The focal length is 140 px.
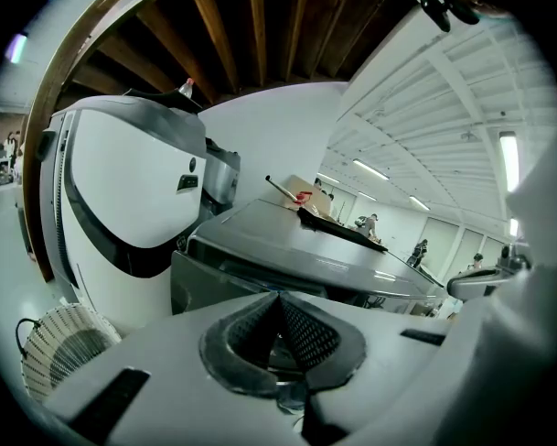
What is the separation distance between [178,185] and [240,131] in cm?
123.5

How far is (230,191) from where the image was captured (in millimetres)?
1048

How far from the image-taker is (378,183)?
3.93 m

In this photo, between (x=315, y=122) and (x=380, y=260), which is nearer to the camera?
(x=380, y=260)

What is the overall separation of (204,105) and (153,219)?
4.983ft

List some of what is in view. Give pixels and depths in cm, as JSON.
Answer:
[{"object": "washer", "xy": [286, 255], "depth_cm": 16.1}]

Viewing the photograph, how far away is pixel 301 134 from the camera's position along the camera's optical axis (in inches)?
52.63

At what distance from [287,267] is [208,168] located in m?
0.97

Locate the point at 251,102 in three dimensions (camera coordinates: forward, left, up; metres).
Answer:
(1.160, 0.275, 1.268)

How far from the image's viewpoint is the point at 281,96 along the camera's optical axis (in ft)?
3.83

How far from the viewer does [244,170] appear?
4.618ft

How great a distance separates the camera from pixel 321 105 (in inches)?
49.02

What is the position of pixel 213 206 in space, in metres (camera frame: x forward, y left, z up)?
(0.935, 0.467, 0.119)

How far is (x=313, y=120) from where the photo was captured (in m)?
1.30

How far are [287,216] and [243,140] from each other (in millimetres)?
1267

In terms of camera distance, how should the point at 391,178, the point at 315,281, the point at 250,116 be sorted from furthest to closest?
the point at 391,178, the point at 250,116, the point at 315,281

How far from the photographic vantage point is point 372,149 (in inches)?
97.41

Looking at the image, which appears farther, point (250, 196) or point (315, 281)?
point (250, 196)
